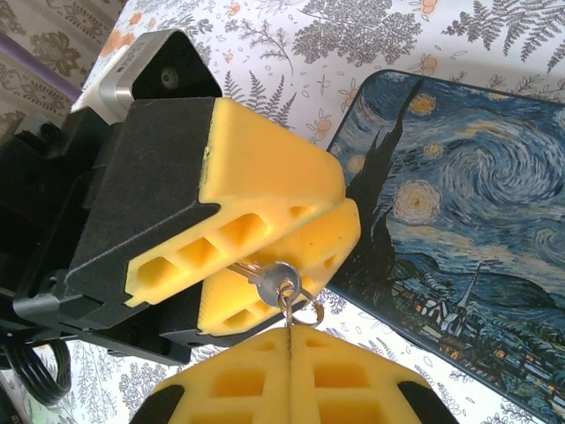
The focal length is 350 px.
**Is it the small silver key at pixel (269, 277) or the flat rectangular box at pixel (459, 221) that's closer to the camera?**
The small silver key.

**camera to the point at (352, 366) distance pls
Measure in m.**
Around 0.071 m.

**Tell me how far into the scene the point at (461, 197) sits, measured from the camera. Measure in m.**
Around 0.165 m.

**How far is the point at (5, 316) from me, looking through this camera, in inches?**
Around 3.6 in.

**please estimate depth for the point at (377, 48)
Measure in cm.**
Around 29.6 cm.

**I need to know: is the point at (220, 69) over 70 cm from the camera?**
No.

